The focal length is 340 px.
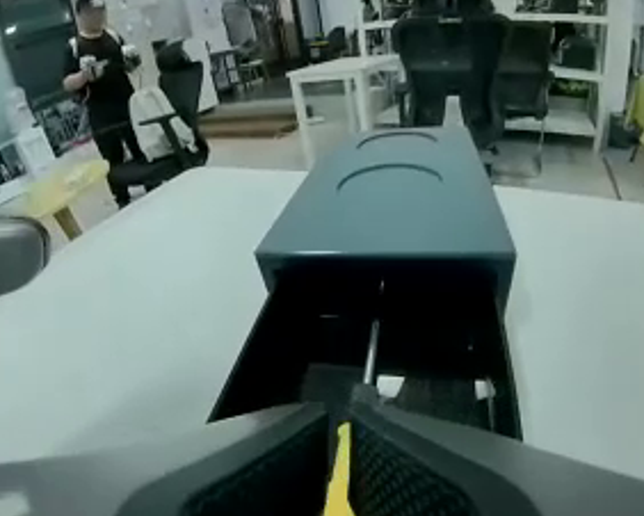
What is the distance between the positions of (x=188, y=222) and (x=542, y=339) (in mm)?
408

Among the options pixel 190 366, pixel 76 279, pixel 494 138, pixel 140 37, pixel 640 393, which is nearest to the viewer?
pixel 640 393

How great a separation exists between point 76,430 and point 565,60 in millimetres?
3217

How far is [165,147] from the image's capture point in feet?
6.586

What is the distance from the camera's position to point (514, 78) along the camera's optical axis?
174.7 cm

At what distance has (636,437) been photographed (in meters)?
0.135

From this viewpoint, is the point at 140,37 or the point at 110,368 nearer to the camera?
the point at 110,368

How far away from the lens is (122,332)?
0.942ft

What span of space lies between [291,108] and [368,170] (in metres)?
4.039

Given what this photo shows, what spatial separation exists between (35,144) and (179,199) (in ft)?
13.765

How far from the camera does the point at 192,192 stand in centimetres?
51.0

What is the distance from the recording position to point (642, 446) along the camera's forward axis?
0.130 m

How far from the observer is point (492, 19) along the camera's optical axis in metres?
1.158

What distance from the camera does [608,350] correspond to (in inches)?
7.07

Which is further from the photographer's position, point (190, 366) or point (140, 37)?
point (140, 37)

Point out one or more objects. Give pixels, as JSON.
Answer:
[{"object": "thin metal shaft", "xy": [373, 345]}]

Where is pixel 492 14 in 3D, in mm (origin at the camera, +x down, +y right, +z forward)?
(-1018, 702, 1156)

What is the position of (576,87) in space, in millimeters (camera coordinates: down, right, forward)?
(-1525, 2278, 2444)
